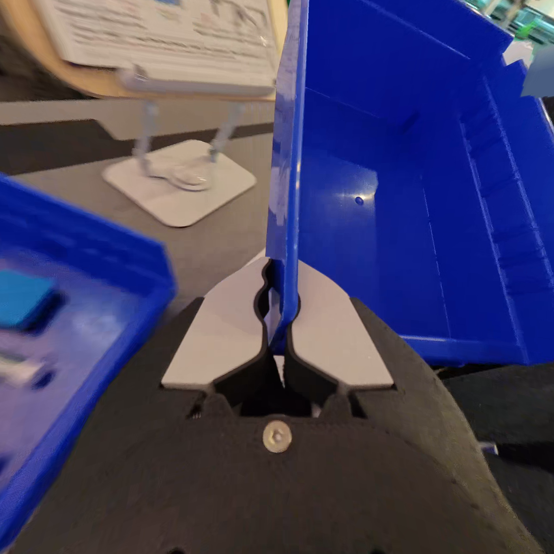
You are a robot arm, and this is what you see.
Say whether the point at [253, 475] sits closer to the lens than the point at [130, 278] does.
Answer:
Yes.
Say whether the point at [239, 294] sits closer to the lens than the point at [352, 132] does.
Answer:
Yes.
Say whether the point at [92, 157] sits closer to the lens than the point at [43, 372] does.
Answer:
No.
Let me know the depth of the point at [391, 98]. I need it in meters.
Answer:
0.262 meters.
